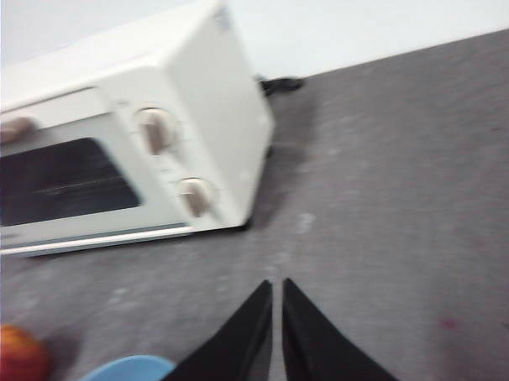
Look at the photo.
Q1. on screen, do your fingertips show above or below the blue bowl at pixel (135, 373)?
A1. In the picture, the fingertips are above the blue bowl at pixel (135, 373).

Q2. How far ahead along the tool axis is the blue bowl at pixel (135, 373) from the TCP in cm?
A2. Approx. 10.7 centimetres.

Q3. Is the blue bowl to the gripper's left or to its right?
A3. Easy: left.

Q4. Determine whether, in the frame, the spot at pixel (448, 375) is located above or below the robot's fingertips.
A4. The spot at pixel (448, 375) appears below the robot's fingertips in the frame.

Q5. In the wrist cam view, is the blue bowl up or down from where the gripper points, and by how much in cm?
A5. Move 14.5 centimetres down.

